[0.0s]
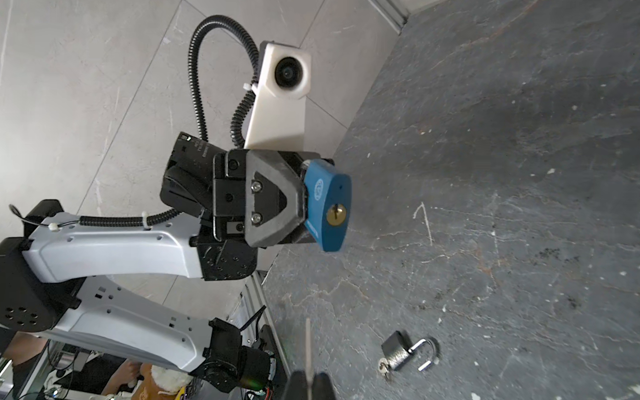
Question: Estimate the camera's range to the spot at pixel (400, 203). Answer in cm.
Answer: It's roughly 47.9 centimeters from the lens.

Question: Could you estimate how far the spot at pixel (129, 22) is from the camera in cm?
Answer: The camera is 61.5 centimeters from the spot at pixel (129, 22).

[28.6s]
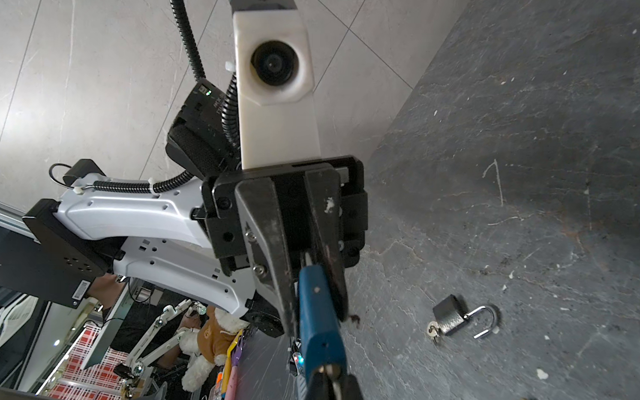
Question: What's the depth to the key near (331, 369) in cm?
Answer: Close to 8.3 centimeters.

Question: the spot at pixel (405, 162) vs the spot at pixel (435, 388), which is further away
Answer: That would be the spot at pixel (405, 162).

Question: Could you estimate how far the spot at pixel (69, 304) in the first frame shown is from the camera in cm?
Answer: It's 36.7 centimeters away.

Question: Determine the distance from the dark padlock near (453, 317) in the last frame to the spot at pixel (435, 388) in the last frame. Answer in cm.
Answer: Best guess: 7.0 centimeters.

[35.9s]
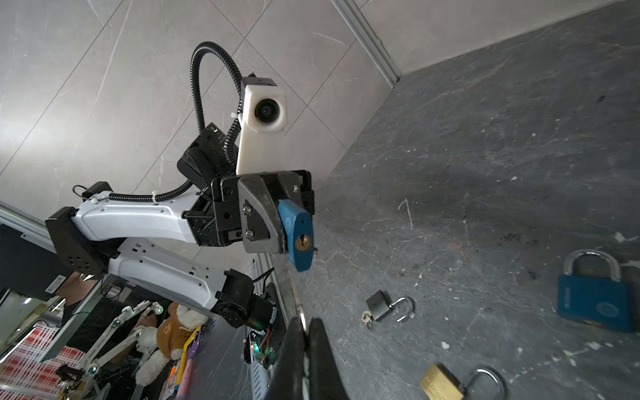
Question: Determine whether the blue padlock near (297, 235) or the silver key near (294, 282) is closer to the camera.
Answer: The blue padlock is closest.

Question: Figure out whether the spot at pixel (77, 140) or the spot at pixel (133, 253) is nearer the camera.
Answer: The spot at pixel (133, 253) is closest.

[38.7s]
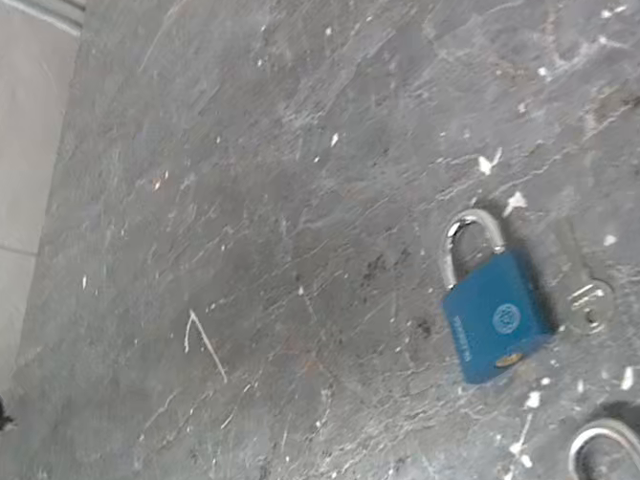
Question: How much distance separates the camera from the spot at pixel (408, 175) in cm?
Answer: Its depth is about 30.1 centimeters.

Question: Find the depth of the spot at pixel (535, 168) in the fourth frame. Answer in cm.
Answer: 24.2 centimeters.

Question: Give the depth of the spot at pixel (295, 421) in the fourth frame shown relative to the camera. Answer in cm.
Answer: About 32.7 centimeters from the camera.

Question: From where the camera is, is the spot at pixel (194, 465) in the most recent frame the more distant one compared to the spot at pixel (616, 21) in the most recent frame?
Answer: yep

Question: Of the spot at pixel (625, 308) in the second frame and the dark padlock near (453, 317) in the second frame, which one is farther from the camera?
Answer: The dark padlock near (453, 317) in the second frame is deeper.

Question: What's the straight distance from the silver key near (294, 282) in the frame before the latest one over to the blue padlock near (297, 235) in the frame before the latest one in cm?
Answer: approx 44.0 centimeters

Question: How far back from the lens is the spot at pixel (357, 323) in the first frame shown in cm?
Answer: 43.9 centimeters from the camera.

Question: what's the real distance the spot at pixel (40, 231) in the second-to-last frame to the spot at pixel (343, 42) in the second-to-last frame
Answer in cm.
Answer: roughly 102.6 centimeters

